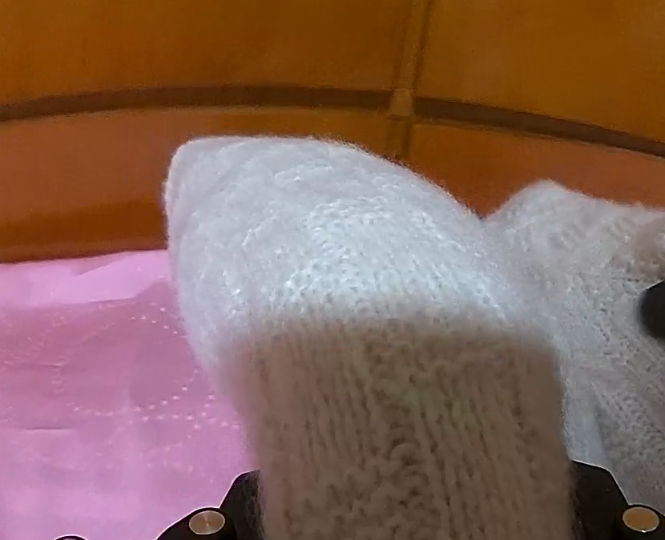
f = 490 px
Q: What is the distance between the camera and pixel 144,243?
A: 386 mm
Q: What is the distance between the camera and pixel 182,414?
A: 243 mm
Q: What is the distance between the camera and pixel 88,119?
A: 331 mm
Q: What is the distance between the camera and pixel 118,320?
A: 307 mm
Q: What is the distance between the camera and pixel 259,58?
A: 329 mm
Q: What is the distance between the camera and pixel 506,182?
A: 398 mm
